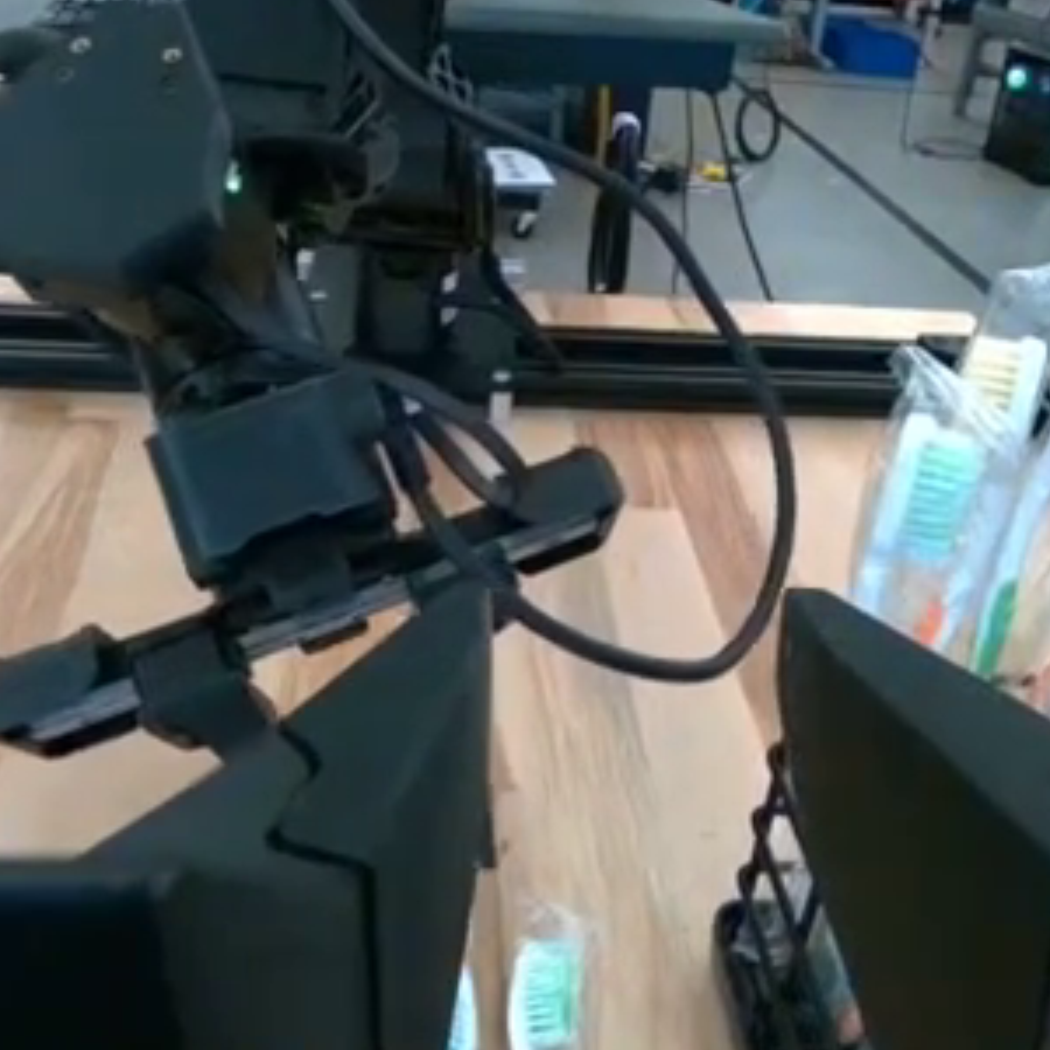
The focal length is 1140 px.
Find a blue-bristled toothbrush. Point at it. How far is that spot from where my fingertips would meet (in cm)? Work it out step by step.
Where the fingertips would meet: at (638, 631), depth: about 10.9 cm
Blue-bristled toothbrush: at (936, 467), depth: about 20.8 cm
Forward = object depth - fingertip depth = 20.8 - 10.9 = 9.9 cm
Right of the fingertips: about 6.4 cm
Down from the fingertips: about -1.3 cm
Total distance = sqrt(forward^2 + right^2 + down^2) = sqrt(9.9^2 + 6.4^2 + (-1.3)^2) = 11.9 cm
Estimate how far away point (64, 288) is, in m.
0.26
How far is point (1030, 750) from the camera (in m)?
0.07
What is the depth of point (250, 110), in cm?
33.5
